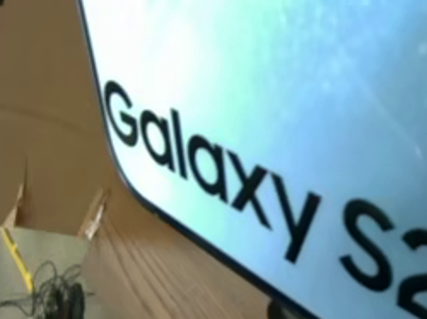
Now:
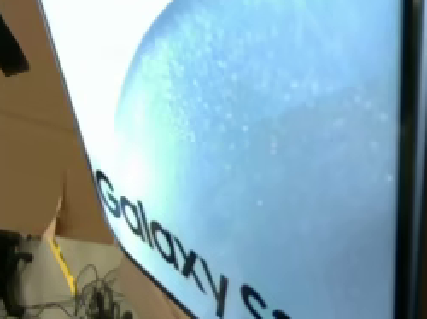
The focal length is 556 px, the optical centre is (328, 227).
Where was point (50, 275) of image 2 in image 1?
[5, 273]
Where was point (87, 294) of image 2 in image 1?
[45, 291]
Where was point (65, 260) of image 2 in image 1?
[22, 256]
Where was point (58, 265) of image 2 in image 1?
[14, 262]
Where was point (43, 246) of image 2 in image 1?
out of view
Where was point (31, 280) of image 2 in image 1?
out of view
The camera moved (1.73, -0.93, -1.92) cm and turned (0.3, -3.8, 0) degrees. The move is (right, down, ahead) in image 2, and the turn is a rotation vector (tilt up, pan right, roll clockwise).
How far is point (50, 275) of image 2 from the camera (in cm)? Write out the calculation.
Match in image 1: (5, 273)
Lens distortion: small
With the camera's turn undone = (5, 273) rotated by (-0.3, 3.8, 0) degrees = (52, 274)
Parallax in x = 52 - 50 = 2 px, too small to triangulate
Depth by eye ≈ 327.0 cm
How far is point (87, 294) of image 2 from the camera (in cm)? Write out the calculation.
Match in image 1: (45, 291)
Lens distortion: small
With the camera's turn undone = (45, 291) rotated by (-0.3, 3.8, 0) degrees = (90, 292)
Parallax in x = 90 - 87 = 3 px, too small to triangulate
Depth by eye ≈ 288.6 cm
